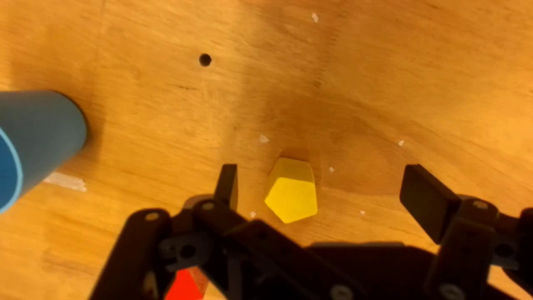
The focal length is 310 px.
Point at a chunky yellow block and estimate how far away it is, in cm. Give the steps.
Position in the image: (291, 193)
Endpoints: (267, 192), (315, 187)
Apparent size = sqrt((315 - 267)^2 + (192 - 187)^2) = 48 px
Real size: about 3.3 cm
Distance from the camera = focal length * real size / apparent size = 310 * 3.3 / 48 = 21.3 cm
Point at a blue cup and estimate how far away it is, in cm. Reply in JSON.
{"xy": [43, 128], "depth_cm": 20.2}
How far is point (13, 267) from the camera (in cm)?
30.6
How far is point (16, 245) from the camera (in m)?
0.298
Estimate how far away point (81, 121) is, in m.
0.245
